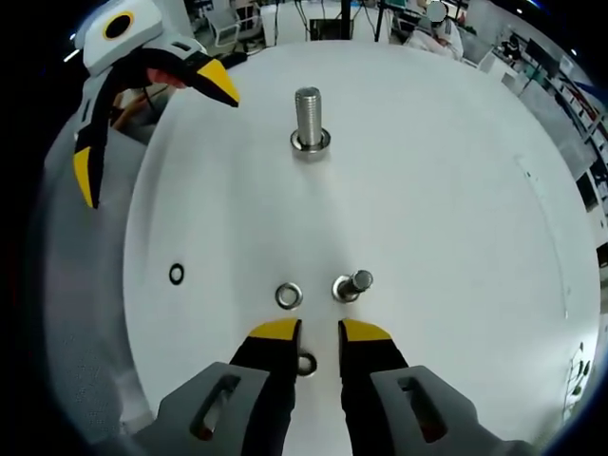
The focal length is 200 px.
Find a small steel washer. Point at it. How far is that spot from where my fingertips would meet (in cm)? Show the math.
Where the fingertips would meet: pixel (317, 324), depth: about 12.5 cm
Small steel washer: pixel (288, 287), depth: about 13.7 cm
Ahead = object depth - fingertip depth = 13.7 - 12.5 = 1.2 cm
Right of the fingertips: about -2.0 cm
Down from the fingertips: about -2.3 cm
Total distance = sqrt(ahead^2 + right^2 + down^2) = sqrt(1.2^2 + (-2.0)^2 + (-2.3)^2) = 3.3 cm
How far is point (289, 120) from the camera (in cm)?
20.0
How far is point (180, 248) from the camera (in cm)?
15.1
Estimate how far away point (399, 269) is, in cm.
13.9
